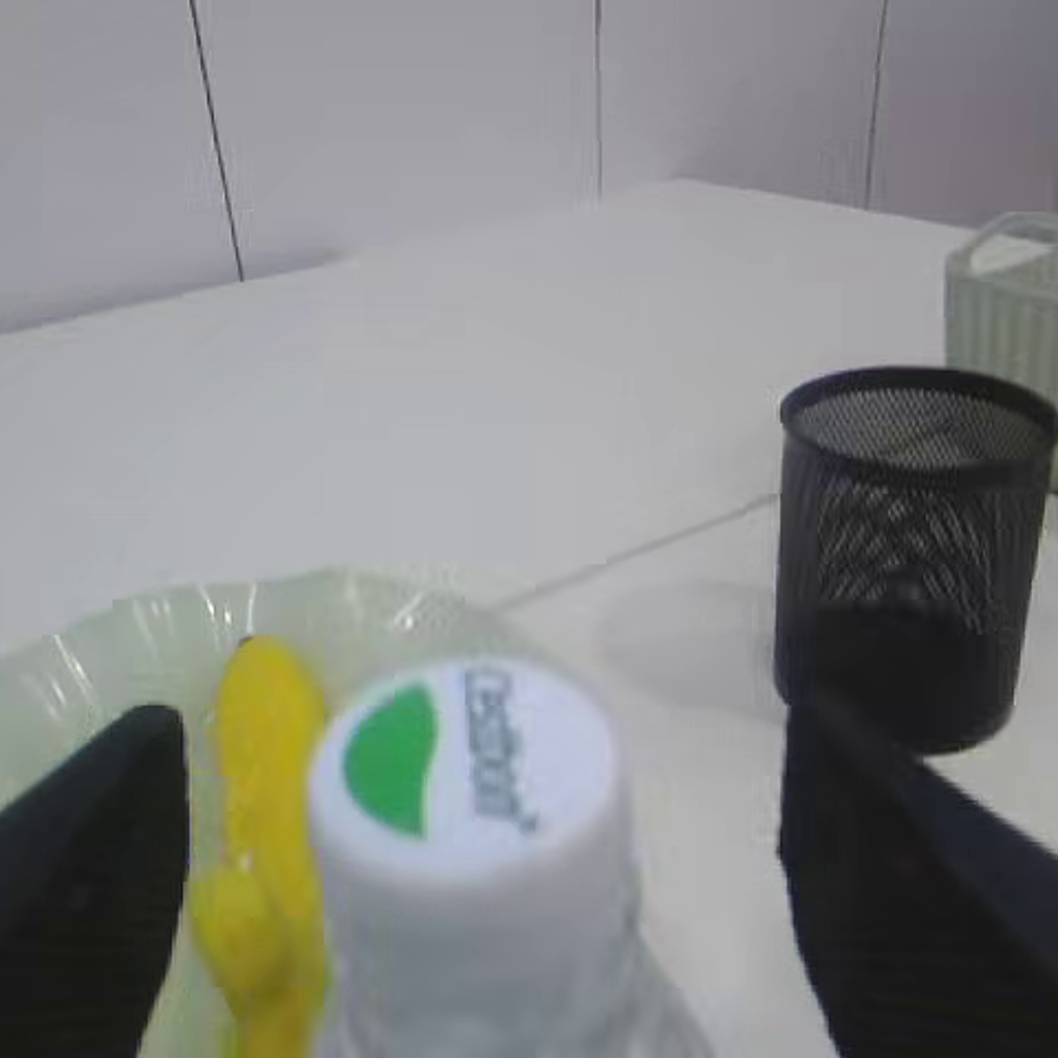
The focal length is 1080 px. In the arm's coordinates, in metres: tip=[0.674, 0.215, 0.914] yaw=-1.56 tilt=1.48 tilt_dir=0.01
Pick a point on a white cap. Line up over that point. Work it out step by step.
White cap: at (463, 772)
Spot straight below the gripper: (489, 776)
Gap right in the image ≈ -0.002 m
Gap up in the image ≈ -0.014 m
Image right, in the arm's axes = (cos(yaw), sin(yaw)) = (cos(-1.56), sin(-1.56)) = (0.011, -1.000)
Image up, in the arm's axes = (-sin(yaw), cos(yaw)) = (1.000, 0.011)
Move = gap right × image right + gap up × image up = -0.002 × (0.011, -1.000) + (-0.014) × (1.000, 0.011) = (-0.014, 0.002) m
Goal = tip + move = (0.674, 0.215) + (-0.014, 0.002) = (0.660, 0.217) m
Distance to move = √((-0.014)² + 0.002²) = 0.014 m
Already lined up (within 0.02 m)? 0.014 < 0.02, so yes
